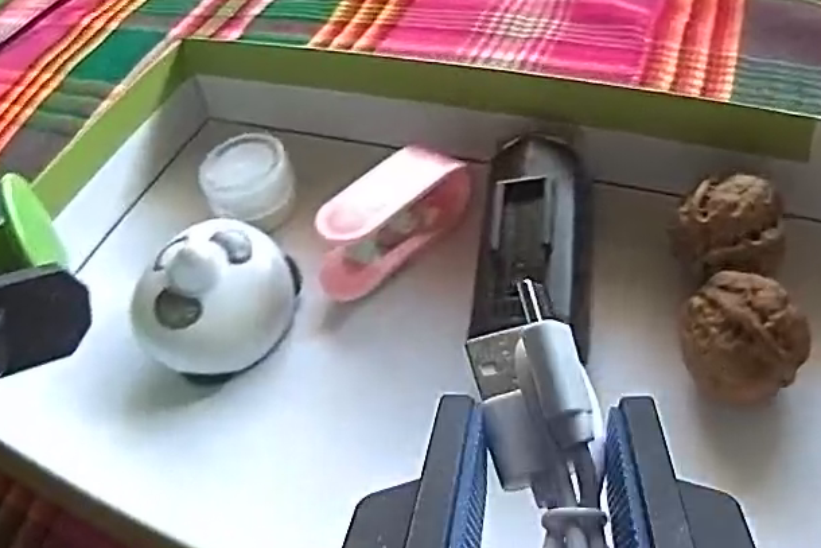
Wedging a spacer between the pink clip and the white panda-face gadget, should it be placed just right or left of the pink clip in the image?
Answer: Left
To find the black case at <537, 228> in a copy of this photo flipped top-to-bottom, should you look on the right or left?
Answer: Right
To move the white panda-face gadget off the picture by the shortest route, should it be slid left or right?
Answer: Left
To set a sponge in the same half of the image as the part of the black case at <537, 228>, should the robot put it in the right or left half?
Answer: Right
